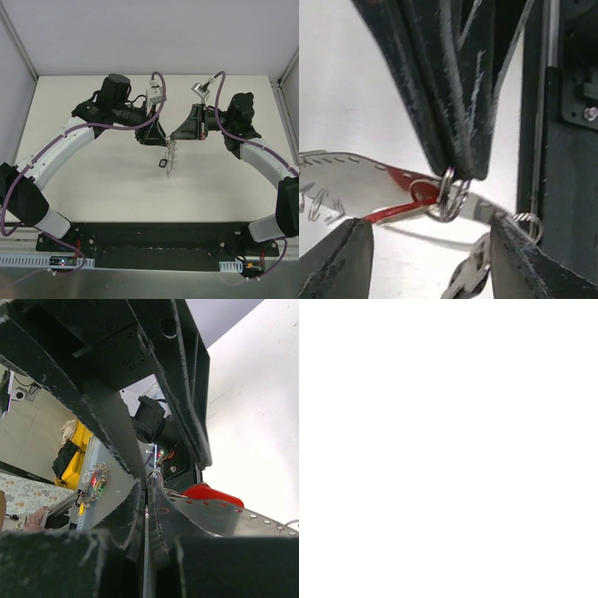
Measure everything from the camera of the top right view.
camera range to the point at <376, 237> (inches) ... 15.7
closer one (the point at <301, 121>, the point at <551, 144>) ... point at <301, 121>
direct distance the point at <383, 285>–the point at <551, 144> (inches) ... 8.7
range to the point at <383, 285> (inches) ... 15.4
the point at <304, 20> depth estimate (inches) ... 17.0
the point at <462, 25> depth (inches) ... 5.1
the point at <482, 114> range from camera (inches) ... 5.5
